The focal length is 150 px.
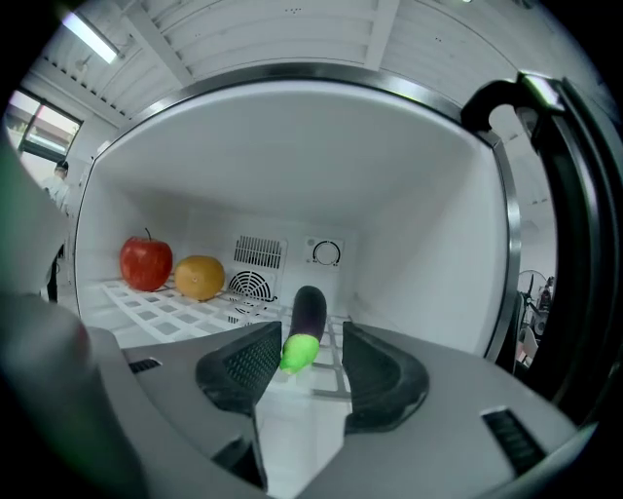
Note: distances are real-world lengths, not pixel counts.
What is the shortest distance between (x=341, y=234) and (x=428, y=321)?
188 millimetres

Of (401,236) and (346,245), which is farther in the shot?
(346,245)

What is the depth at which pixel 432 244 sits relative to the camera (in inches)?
2.90

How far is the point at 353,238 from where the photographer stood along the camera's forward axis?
9.33 inches

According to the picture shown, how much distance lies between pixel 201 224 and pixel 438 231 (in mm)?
356

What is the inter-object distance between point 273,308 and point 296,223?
145 mm

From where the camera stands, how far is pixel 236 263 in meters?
0.251

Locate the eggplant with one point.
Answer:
(308, 319)

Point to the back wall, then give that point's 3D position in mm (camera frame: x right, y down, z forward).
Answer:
(291,219), at (-35, -50, 241)

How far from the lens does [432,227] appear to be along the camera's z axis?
7.4 centimetres

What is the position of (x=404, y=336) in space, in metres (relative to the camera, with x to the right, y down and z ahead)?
(0.054, 0.051, 0.071)

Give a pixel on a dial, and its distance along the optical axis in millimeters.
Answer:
(326, 254), 242 millimeters

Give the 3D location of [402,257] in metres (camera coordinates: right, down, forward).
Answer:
(0.071, 0.006, 0.105)

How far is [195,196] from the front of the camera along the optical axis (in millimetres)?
181

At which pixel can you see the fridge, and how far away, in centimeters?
(428, 244), 7.7 centimeters

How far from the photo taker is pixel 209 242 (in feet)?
0.841

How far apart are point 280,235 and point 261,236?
0.118 ft

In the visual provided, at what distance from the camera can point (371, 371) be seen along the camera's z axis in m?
0.065

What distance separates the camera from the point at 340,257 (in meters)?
0.239

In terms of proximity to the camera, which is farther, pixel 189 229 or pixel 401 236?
pixel 189 229

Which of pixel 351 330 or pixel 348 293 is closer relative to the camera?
pixel 351 330

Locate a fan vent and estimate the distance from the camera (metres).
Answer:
(254, 277), 0.245 metres

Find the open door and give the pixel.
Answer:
[569, 225]
